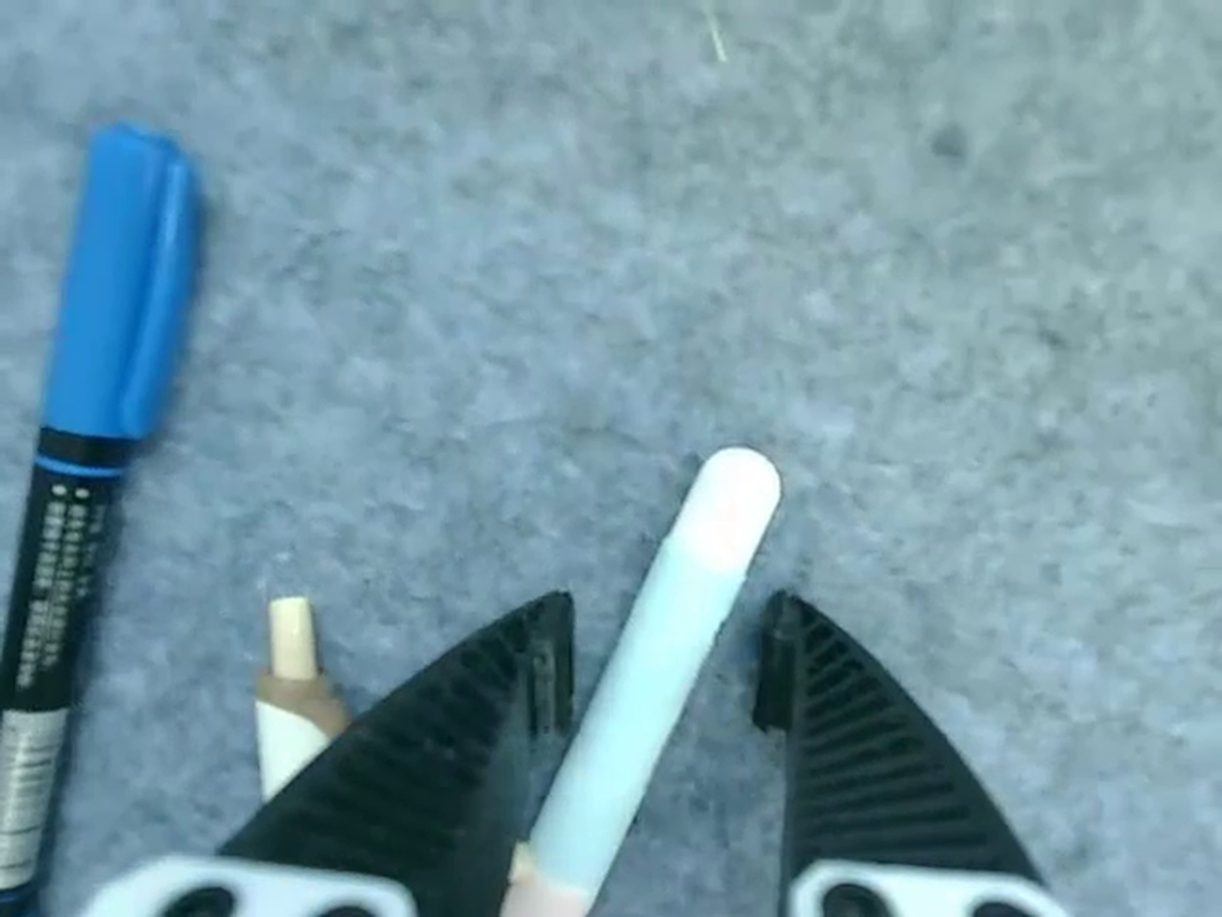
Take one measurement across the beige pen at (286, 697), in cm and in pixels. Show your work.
Physical span ≈ 1.1 cm
Endpoints: (256, 699), (334, 694)
Span in the image = √((334 - 256)² + (699 - 694)²) = 78 px
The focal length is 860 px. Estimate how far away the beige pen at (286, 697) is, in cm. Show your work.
Depth = focal length × physical span / span in the image = 860 × 1.1 / 78 = 12.1 cm
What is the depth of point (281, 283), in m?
0.122
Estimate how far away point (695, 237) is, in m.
0.117
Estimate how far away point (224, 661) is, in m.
0.128
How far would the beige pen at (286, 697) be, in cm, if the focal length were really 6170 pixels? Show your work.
Depth = focal length × physical span / span in the image = 6170 × 1.1 / 78 = 87.0 cm
